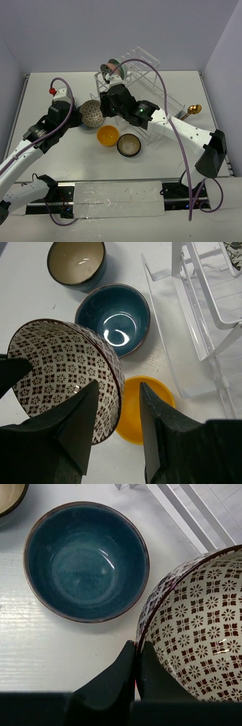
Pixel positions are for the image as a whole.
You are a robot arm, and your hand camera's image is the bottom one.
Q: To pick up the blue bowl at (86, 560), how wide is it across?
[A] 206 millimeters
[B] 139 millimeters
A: [B]
